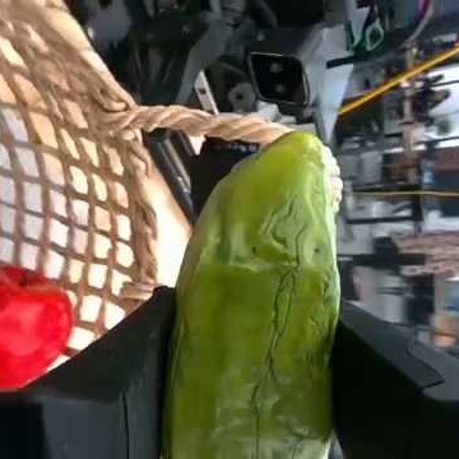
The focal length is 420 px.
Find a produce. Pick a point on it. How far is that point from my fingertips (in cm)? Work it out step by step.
Where the fingertips would meet: at (247, 303), depth ≈ 10.9 cm
Produce: at (249, 390), depth ≈ 8.0 cm
Forward = object depth − fingertip depth = 8.0 − 10.9 = -2.9 cm
Right of the fingertips ≈ -0.3 cm
Down from the fingertips ≈ 1.2 cm
Total distance = √(forward² + right² + down²) = √((-2.9)² + (-0.3)² + 1.2²) = 3.2 cm
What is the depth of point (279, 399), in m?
0.080
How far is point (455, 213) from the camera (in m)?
4.237
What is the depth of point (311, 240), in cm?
8.3
